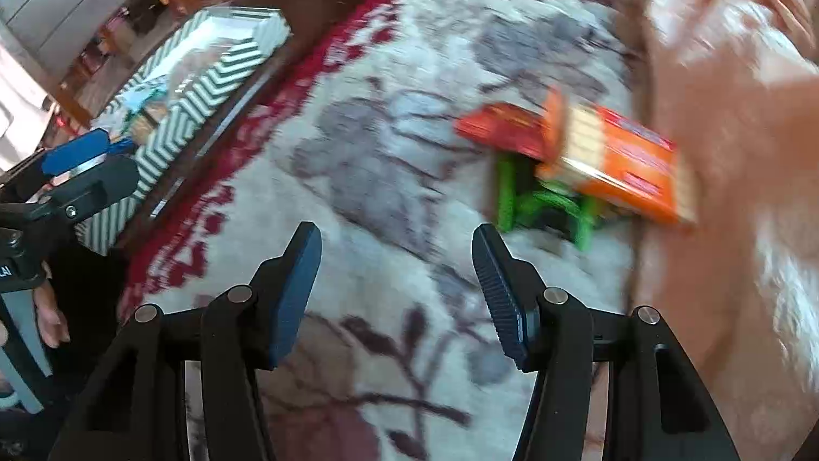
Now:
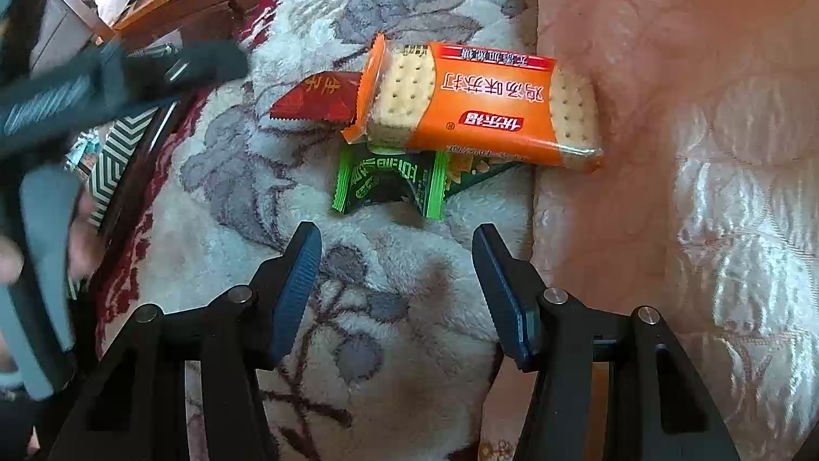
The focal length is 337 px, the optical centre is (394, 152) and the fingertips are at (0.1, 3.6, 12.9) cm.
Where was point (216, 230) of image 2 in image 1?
[341, 225]
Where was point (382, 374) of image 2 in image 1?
[512, 379]
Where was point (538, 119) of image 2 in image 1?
[667, 190]
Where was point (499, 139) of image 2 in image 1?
[644, 199]
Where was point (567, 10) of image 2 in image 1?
[687, 104]
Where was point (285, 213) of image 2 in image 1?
[443, 225]
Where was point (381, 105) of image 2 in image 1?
[567, 151]
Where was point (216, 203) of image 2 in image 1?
[349, 199]
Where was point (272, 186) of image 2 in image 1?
[423, 195]
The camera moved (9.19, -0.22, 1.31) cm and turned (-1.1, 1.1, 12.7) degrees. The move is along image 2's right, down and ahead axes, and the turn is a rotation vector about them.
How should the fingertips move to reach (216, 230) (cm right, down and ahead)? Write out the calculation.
In image 1: (341, 225)
Lens distortion: too large to triangulate
Depth ≈ 20.1 cm
Right of the camera ≈ -12.1 cm
Down from the camera ≈ 5.3 cm
From the fingertips = (right, down, depth) - fingertips = (-12.1, 5.3, 20.1) - (0.1, 3.6, 12.9) = (-12.2, 1.7, 7.2) cm
Would the fingertips close on that exact spot? no
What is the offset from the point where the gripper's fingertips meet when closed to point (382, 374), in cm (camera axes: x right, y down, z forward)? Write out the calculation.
In image 1: (512, 379)
Lens distortion: too large to triangulate
Depth ≈ 13.6 cm
Right of the camera ≈ -0.6 cm
Down from the camera ≈ 10.7 cm
From the fingertips = (right, down, depth) - fingertips = (-0.6, 10.7, 13.6) - (0.1, 3.6, 12.9) = (-0.7, 7.1, 0.7) cm
Would the fingertips close on that exact spot? no
